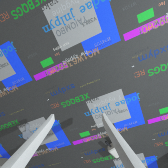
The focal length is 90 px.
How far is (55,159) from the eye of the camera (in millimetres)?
225

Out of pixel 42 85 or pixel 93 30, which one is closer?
pixel 93 30

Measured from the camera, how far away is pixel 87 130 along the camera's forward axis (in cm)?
19.3

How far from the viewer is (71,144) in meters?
0.207

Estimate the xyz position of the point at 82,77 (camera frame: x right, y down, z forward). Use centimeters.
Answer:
(-0.2, -1.2, 16.0)

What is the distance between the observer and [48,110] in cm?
18.4

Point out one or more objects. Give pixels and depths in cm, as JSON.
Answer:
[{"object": "key", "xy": [27, 132], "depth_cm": 20.1}]

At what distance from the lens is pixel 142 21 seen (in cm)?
13.1

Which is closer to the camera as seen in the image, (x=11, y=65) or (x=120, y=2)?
(x=120, y=2)

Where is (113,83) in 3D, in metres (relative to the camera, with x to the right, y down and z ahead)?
(0.051, -0.001, 0.160)

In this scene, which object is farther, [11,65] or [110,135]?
[11,65]

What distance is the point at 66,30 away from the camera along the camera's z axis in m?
0.140

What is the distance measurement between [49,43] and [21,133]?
20.6 cm

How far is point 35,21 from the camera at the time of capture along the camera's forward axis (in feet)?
0.454

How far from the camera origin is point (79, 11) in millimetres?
132

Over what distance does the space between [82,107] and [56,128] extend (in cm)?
7.6

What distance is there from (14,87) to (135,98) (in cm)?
22.6

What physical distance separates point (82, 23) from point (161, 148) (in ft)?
0.956
